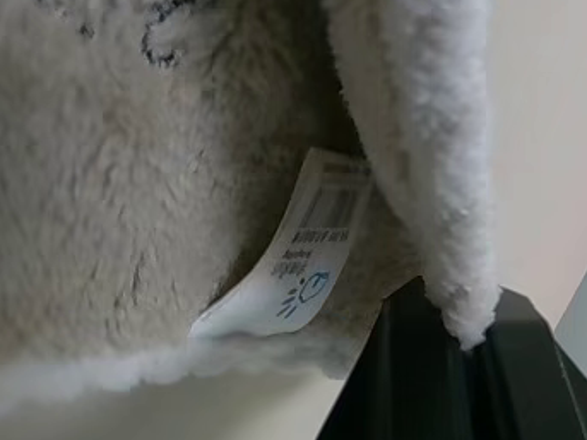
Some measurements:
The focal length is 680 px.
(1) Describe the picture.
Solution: A close-up of a fuzzy beige fabric item with paler edges and a white printed tag, with black gripper fingers at the lower right.
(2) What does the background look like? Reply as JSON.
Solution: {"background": "plain, pale surface"}
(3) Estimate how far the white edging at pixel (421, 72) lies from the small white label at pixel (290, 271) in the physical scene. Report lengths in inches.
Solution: 1.5
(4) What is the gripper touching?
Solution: The black gripper is at the edge of a soft, fluffy fabric item.
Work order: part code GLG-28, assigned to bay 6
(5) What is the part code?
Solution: GLG-28
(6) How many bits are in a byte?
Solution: Eight bits
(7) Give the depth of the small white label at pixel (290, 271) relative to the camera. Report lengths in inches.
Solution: 3.7
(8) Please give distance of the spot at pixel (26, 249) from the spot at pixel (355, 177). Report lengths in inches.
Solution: 1.6
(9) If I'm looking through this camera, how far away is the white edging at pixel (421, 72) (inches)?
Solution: 2.5
